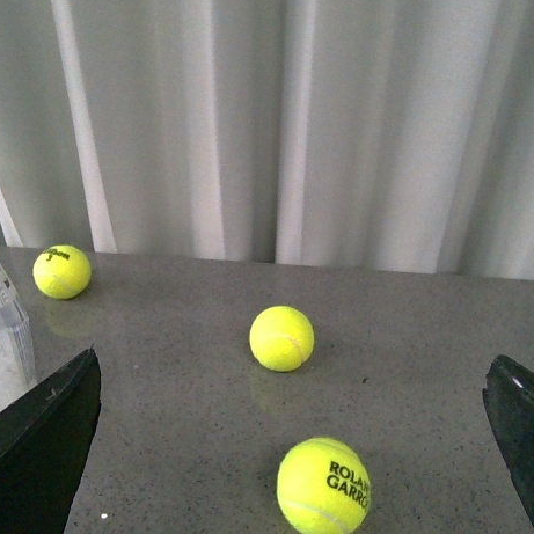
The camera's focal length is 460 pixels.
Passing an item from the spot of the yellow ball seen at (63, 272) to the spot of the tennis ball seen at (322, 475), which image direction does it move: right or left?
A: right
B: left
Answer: A
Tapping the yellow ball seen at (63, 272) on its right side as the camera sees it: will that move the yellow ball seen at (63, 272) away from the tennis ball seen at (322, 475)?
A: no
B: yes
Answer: B
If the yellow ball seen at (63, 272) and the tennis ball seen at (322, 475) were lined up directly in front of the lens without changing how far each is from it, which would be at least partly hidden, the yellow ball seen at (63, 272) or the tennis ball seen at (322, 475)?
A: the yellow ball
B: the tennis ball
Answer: A
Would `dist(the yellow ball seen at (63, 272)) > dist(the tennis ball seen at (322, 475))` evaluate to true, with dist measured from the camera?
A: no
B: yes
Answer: B
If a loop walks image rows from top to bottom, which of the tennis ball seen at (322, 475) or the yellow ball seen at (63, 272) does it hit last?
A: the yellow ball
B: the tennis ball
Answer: B
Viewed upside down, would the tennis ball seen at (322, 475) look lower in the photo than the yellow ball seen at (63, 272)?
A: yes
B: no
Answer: B
